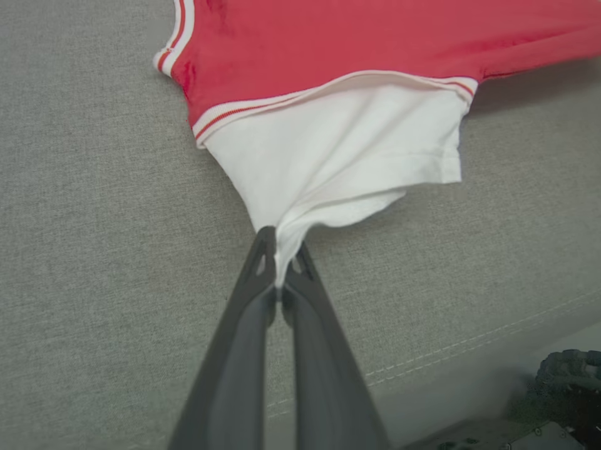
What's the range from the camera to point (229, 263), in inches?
Close to 6.8 in.
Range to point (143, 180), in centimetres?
I'd estimate 17.4 cm.
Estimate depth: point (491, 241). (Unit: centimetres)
About 21.2 cm.
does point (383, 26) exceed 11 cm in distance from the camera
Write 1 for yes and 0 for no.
1
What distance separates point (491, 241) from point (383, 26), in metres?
0.190 m or so.
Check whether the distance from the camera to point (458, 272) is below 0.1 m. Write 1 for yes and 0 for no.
0
